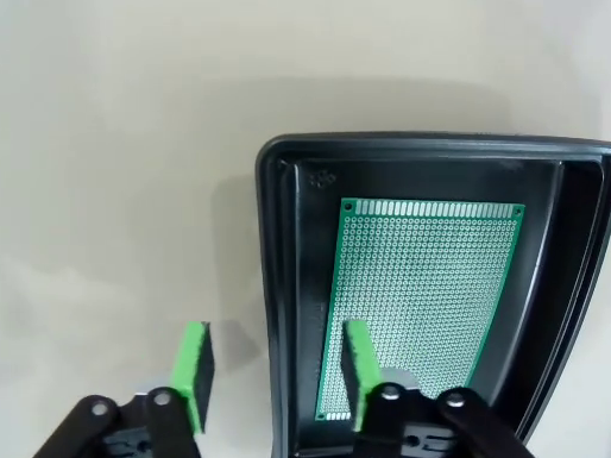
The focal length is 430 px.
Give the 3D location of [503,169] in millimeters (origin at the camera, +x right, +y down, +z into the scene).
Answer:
(79, -23, 157)

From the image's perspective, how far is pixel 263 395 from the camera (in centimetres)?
19.9

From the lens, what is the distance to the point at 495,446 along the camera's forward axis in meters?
0.093

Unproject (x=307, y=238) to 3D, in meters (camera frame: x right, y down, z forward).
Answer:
(0.001, 0.004, 0.161)

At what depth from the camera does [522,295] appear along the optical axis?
7.26 inches

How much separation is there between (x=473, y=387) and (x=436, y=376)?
0.091 feet

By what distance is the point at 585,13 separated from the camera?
133 mm

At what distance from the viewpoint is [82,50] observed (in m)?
0.126

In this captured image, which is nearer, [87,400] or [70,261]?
[87,400]

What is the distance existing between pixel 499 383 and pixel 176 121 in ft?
0.670

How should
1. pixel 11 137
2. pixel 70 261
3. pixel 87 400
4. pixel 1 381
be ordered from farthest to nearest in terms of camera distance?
1. pixel 1 381
2. pixel 70 261
3. pixel 11 137
4. pixel 87 400

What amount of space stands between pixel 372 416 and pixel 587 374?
20.4 cm

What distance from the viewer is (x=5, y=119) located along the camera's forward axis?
0.132 m

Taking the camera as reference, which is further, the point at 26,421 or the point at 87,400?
the point at 26,421

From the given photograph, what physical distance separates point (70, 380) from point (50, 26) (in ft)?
0.550

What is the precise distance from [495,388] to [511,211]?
106mm

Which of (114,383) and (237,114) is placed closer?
(237,114)

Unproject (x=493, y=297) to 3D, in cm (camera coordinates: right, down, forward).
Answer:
(8.7, 3.2, 18.3)

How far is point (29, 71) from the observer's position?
0.126 m

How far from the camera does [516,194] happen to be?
162mm

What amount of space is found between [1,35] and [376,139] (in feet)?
0.459

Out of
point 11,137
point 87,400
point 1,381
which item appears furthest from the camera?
point 1,381

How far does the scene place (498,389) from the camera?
0.209 metres
